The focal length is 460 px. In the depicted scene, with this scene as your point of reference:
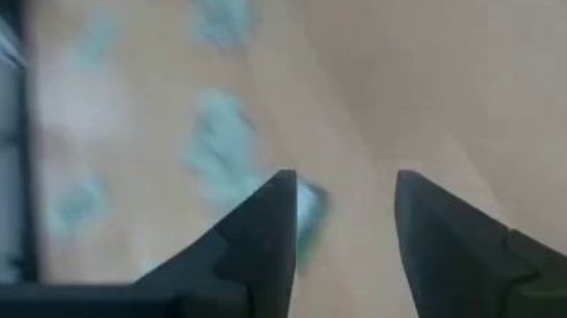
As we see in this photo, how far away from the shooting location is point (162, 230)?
0.339 meters

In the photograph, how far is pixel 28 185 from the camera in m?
0.431

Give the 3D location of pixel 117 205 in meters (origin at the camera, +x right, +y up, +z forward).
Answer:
(-0.130, -0.036, 0.369)

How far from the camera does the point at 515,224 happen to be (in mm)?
226

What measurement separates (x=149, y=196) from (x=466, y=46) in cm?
24.9

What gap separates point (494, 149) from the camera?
0.241 metres

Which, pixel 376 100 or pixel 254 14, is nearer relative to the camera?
pixel 376 100

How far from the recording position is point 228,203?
31.7 cm

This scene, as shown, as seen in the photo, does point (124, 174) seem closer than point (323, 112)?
No

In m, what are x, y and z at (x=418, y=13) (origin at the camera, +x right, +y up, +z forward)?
(0.089, 0.096, 0.288)

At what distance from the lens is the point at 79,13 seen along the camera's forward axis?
0.491m

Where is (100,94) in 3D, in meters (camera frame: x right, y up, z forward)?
(-0.169, 0.060, 0.426)

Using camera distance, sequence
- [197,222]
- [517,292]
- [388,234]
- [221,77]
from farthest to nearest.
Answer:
[221,77]
[197,222]
[388,234]
[517,292]

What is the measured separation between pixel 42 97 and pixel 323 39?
12.34 inches

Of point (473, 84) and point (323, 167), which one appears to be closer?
point (473, 84)

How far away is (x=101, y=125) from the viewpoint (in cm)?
41.1

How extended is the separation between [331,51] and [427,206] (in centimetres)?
24.0

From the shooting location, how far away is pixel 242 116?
1.097ft

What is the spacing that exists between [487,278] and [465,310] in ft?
0.036

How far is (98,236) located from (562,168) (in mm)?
323

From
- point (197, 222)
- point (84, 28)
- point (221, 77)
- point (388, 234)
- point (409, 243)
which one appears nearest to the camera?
point (409, 243)

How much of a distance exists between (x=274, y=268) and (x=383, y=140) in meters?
0.209

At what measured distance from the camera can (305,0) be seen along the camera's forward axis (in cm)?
34.0
